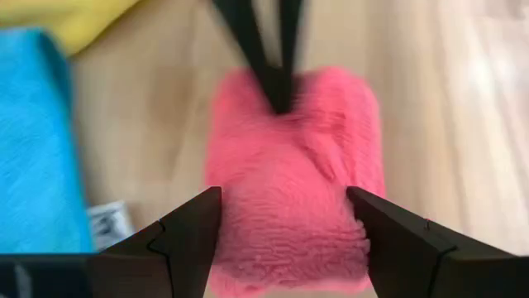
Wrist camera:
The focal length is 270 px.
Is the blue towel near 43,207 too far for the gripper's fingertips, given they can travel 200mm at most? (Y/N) N
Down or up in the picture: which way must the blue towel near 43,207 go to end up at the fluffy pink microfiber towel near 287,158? up
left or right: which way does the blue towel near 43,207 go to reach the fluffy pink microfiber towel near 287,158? right
